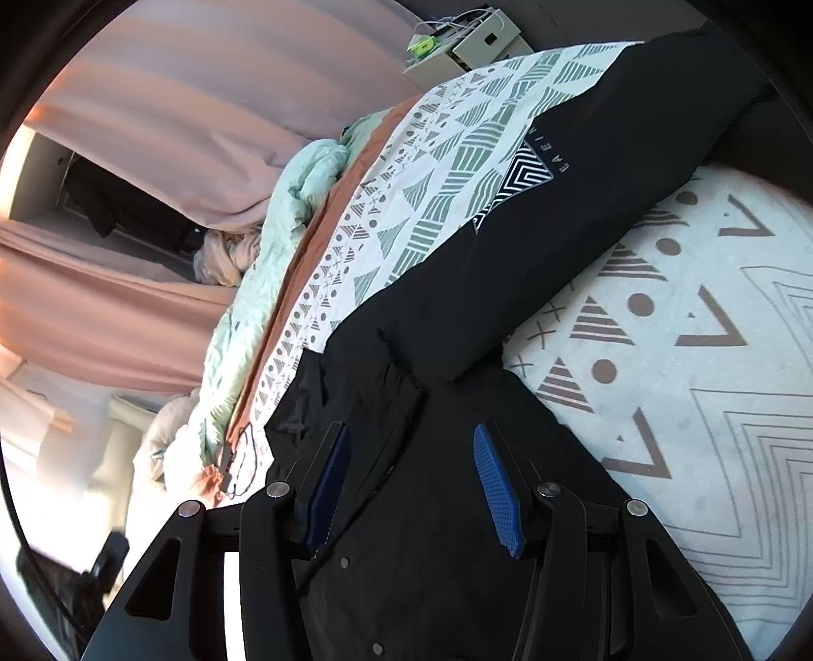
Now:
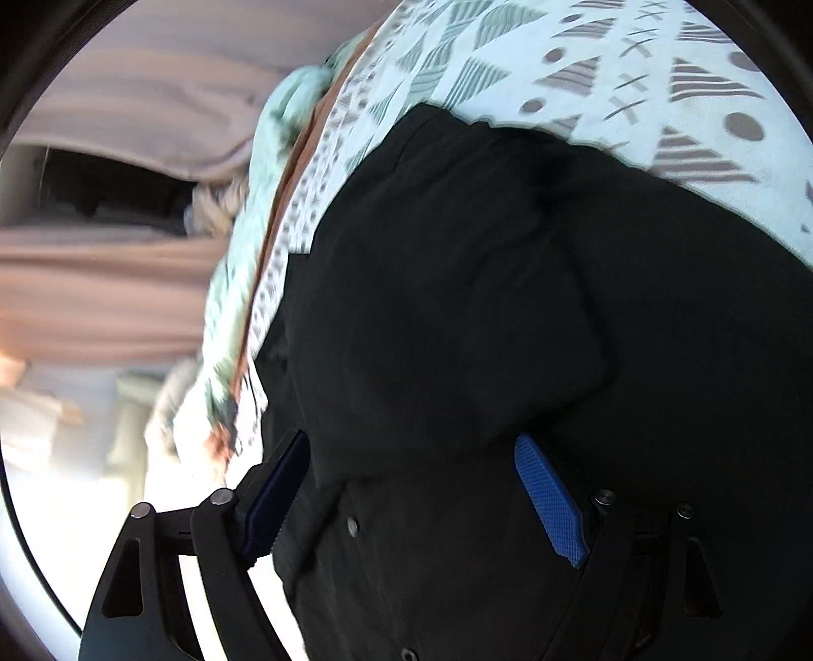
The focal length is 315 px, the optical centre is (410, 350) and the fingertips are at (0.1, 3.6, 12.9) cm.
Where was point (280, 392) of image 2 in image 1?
[290, 462]
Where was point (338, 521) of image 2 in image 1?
[332, 560]
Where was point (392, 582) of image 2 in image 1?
[371, 599]
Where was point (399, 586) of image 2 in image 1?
[376, 600]
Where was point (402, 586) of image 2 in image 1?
[376, 600]
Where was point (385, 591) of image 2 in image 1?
[366, 606]
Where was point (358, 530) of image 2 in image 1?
[349, 565]
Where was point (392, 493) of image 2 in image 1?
[375, 544]
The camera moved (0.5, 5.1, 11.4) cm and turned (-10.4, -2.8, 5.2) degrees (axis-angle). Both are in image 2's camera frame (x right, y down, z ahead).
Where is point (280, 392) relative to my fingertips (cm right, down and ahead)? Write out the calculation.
Match in image 1: (290, 462)
Lens distortion: too large to triangulate
Depth ~ 33.6 cm
Right of the camera ~ -14.9 cm
Down from the camera ~ 4.8 cm
From the fingertips = (right, down, depth) - fingertips = (-14.9, 4.8, 33.6) - (0.1, 3.6, 12.9) = (-15.0, 1.2, 20.7) cm
Between the fingers? no
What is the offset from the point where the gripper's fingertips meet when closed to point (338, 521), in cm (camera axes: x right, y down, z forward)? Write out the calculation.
Match in image 1: (332, 560)
Lens distortion: too large to triangulate
Depth ~ 21.2 cm
Right of the camera ~ -5.6 cm
Down from the camera ~ 13.1 cm
From the fingertips = (right, down, depth) - fingertips = (-5.6, 13.1, 21.2) - (0.1, 3.6, 12.9) = (-5.7, 9.5, 8.3) cm
Between the fingers? no
